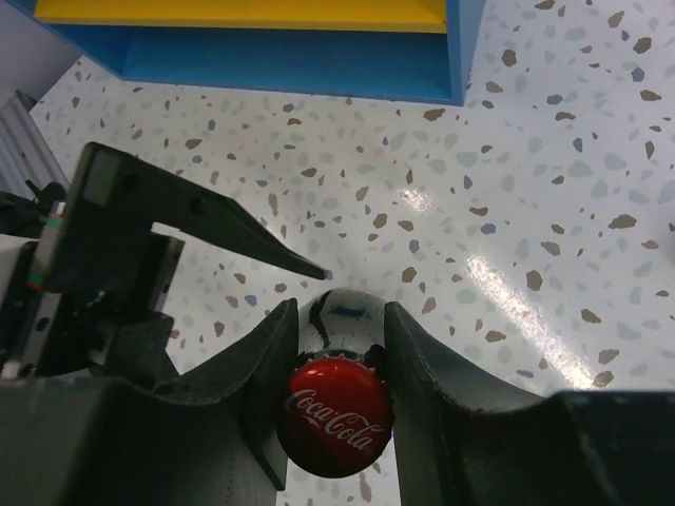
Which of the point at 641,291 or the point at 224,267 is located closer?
the point at 641,291

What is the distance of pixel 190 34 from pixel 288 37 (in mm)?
158

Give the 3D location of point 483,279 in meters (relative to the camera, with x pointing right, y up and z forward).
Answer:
(0.147, -0.022, 0.442)

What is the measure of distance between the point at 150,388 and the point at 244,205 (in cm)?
32.7

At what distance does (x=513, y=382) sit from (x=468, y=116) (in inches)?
11.54

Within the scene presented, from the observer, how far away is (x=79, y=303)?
19.0 cm

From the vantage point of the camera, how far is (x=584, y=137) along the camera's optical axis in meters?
0.431

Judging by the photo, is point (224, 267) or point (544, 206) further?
point (224, 267)

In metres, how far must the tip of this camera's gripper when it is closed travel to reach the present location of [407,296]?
0.321

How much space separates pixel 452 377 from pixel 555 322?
1.282ft

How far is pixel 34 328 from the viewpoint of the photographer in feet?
0.538

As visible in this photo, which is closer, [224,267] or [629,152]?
[629,152]

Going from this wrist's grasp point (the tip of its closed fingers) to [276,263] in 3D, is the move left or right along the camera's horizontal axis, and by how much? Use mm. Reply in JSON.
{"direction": "left", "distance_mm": 34}

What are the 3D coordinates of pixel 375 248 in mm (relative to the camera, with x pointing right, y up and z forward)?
(35, 13, 479)

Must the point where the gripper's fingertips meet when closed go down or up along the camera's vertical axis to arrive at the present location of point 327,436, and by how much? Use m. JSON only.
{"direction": "down", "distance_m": 0.024}

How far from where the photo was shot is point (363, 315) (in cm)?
14.3

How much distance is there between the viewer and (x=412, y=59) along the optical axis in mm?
487

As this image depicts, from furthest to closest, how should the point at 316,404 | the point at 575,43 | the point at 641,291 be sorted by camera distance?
the point at 575,43, the point at 641,291, the point at 316,404

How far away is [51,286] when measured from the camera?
6.21 inches

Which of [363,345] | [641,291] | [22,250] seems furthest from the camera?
[641,291]

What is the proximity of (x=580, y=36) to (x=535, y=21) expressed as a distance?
5.1 cm

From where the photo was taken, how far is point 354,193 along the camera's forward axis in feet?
1.625

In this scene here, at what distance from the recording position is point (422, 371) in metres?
0.084

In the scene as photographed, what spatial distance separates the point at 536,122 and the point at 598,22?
0.126 meters

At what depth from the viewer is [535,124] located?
17.60 inches

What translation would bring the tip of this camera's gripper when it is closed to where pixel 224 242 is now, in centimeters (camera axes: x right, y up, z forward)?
(-5.6, 2.6, 4.8)

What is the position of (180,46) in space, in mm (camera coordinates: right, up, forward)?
(-238, 307, 593)
